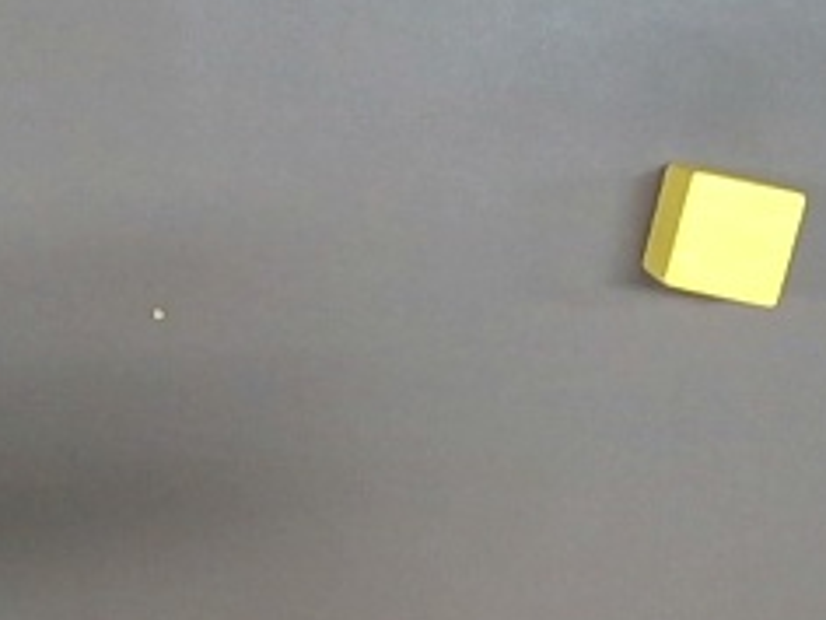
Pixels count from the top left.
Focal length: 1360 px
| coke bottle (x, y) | not visible |
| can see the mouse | N |
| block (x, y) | (722, 236) |
